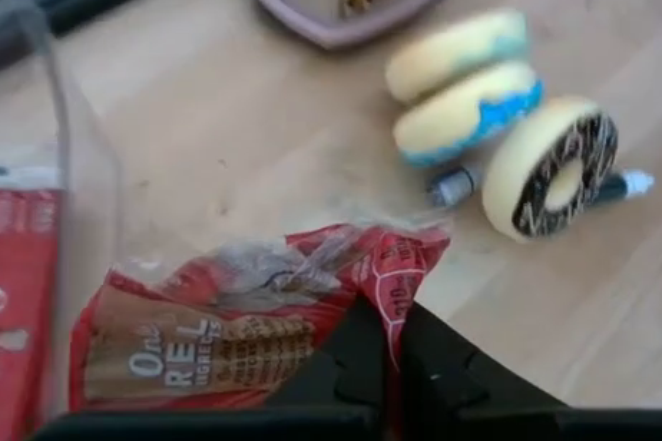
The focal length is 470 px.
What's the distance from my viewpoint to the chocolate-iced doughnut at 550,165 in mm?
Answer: 232 millimeters.
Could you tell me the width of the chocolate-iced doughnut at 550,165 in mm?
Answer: 78 millimeters.
